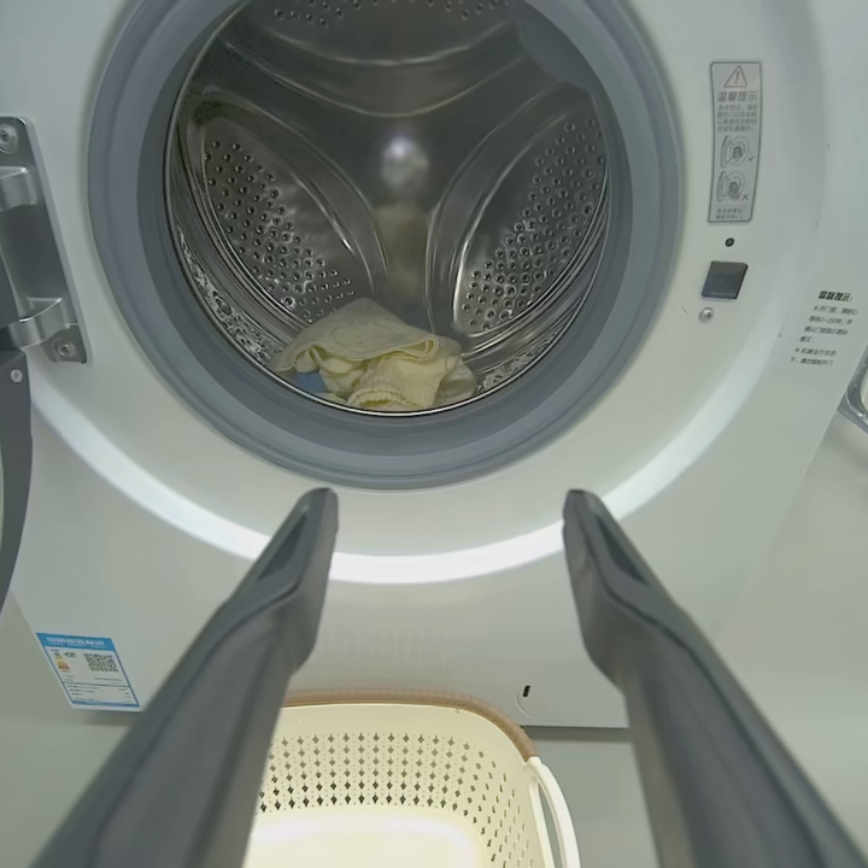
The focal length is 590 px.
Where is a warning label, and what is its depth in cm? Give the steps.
Location: (734, 74)
Opposite edges: (734, 222), (737, 62)
Size in pixels = sqrt((737 - 734)**2 + (222 - 62)**2) = 160 px
Real size ~ 7.9 cm
Distance from the camera = focal length * real size / size in pixels = 590 * 7.9 / 160 = 29.1 cm
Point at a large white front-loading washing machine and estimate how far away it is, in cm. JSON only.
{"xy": [617, 185], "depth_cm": 32.1}
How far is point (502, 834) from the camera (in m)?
0.447
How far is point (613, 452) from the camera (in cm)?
40.5
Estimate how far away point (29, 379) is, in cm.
35.5
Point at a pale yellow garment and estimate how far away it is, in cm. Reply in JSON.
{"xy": [392, 369], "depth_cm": 57.3}
